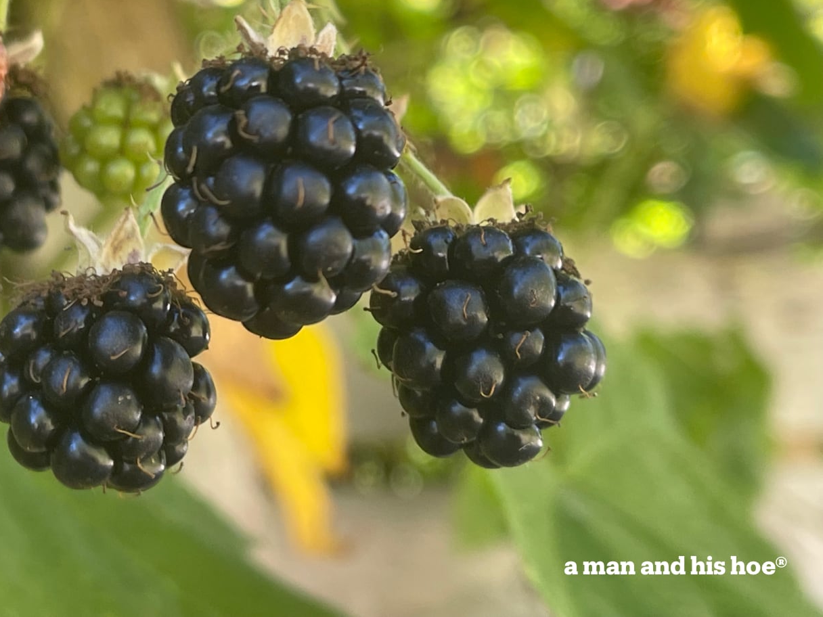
> The green unripe blackberry at x=118, y=139 — depth, in mm? Answer in JSON.
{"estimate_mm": 120}
> How wide is the black blackberry at x=283, y=187, for grasping purposes, in mm? Answer in JSON.
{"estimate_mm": 19}
> The black blackberry at x=283, y=187 is how far from the camera, in mm? Answer in JSON.
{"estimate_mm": 88}
> Between the green unripe blackberry at x=118, y=139 and the black blackberry at x=283, y=187, what's the distance, in mm? Answer in JSON.
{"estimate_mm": 38}
